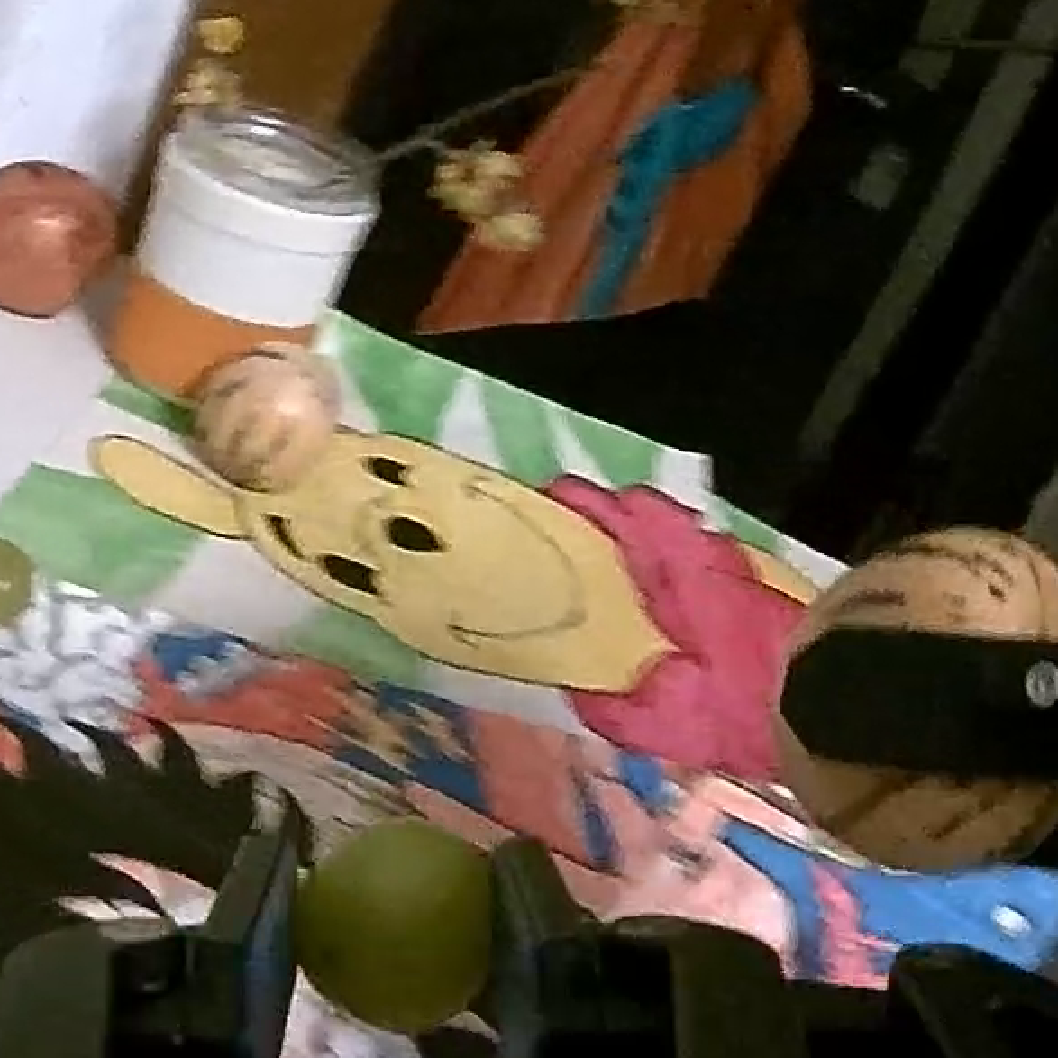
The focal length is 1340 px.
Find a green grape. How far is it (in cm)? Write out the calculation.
Location: (401, 907)
Edges: (393, 822), (393, 1031)
Apparent size = 1031 − 822 = 209 px
Physical size ≈ 2.3 cm
Depth = focal length × physical size / apparent size = 1340 × 2.3 / 209 = 14.7 cm
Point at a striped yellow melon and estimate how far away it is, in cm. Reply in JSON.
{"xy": [952, 581], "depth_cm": 18.0}
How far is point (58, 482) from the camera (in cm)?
43.8
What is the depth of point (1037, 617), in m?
0.17
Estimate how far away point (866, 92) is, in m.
1.39
